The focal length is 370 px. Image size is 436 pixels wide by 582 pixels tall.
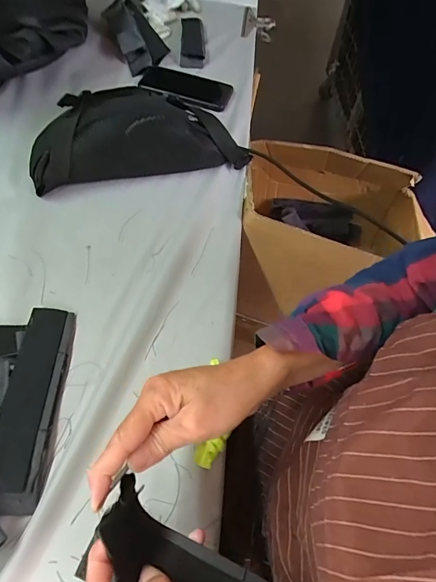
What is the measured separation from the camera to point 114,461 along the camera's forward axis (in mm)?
239

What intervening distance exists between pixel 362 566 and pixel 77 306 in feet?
1.202

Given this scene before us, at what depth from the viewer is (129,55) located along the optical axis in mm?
694

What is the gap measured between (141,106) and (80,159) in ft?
0.383

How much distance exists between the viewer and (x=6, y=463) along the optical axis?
13.02 inches

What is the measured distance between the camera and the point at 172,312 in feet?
1.454

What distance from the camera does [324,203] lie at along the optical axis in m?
1.040

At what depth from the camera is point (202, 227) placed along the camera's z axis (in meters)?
0.511

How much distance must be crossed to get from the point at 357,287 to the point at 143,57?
614 millimetres

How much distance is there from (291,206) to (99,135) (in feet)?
2.109

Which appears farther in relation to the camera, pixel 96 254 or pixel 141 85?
pixel 141 85

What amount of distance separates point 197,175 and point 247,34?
1.382 feet

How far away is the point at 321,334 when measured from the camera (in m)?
0.299

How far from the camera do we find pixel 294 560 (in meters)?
0.316

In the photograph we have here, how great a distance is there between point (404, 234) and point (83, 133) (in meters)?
0.839

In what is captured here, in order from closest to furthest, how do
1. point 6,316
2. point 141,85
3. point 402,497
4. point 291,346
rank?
point 402,497 < point 291,346 < point 6,316 < point 141,85

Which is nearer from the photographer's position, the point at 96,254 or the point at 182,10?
the point at 96,254

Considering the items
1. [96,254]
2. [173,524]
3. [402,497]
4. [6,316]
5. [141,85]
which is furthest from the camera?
[141,85]

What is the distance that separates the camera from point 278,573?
1.115ft

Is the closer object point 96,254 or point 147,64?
point 96,254

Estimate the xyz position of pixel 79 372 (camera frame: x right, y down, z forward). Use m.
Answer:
(-0.149, 0.087, 0.397)

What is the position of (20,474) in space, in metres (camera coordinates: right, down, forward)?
(-0.176, 0.163, 0.329)

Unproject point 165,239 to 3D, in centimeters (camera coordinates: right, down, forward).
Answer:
(-7.0, -6.9, 49.3)
